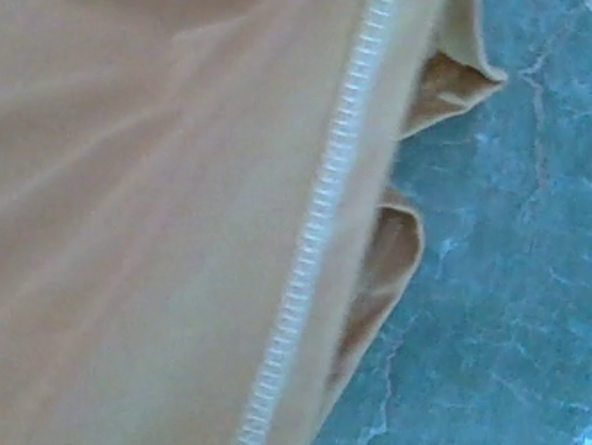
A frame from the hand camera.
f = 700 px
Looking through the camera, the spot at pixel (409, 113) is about 0.241 m away.
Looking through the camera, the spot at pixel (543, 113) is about 0.251 m away.
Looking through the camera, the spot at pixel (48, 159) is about 0.217 m away.
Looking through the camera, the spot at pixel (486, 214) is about 0.232 m away.
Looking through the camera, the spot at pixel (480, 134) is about 0.244 m away.
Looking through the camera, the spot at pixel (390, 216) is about 0.221 m away.
